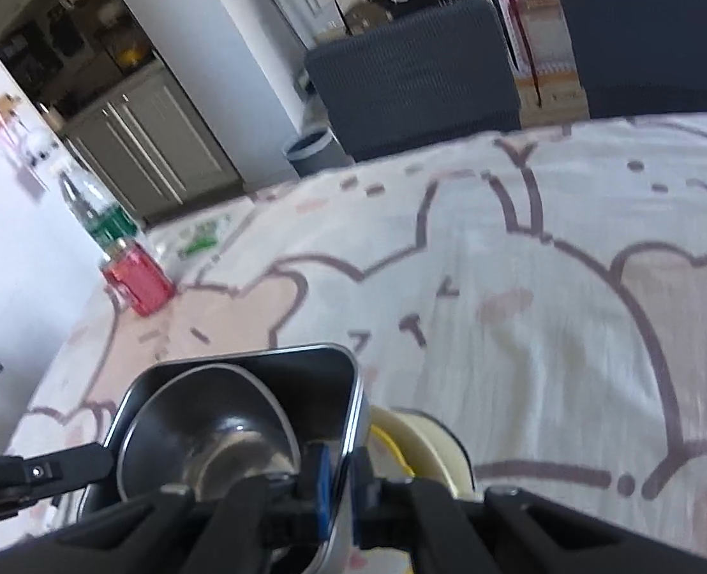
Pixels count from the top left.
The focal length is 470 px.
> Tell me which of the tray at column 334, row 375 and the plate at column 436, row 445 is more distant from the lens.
The plate is more distant.
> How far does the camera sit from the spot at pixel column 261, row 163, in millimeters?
Depth: 2400 millimeters.
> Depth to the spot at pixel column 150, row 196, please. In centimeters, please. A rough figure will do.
The camera is 272 centimeters from the spot at pixel column 150, row 196.
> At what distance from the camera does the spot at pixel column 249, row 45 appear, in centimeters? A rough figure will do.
I'd estimate 193 centimeters.
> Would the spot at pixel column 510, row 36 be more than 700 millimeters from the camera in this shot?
Yes
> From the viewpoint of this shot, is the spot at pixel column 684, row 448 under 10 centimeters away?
No
